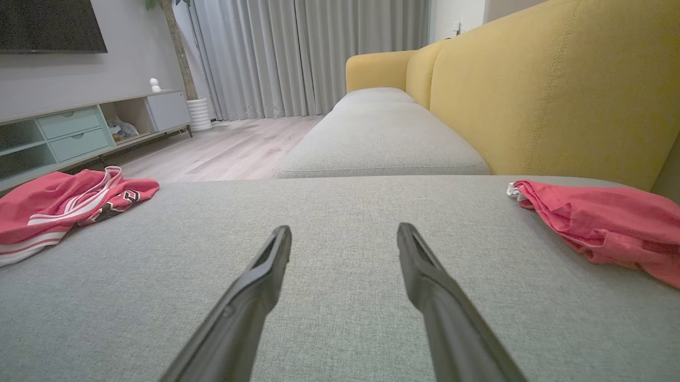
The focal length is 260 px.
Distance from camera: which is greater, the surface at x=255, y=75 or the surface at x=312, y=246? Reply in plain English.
Of the surface at x=255, y=75 and the surface at x=312, y=246, the more distant from the viewpoint is the surface at x=255, y=75.
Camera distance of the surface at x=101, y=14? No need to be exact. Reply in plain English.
By my estimate, the surface at x=101, y=14 is 223 centimetres from the camera.
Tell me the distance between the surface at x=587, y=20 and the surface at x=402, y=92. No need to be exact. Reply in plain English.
The segment joining the surface at x=587, y=20 and the surface at x=402, y=92 has a length of 183 centimetres.
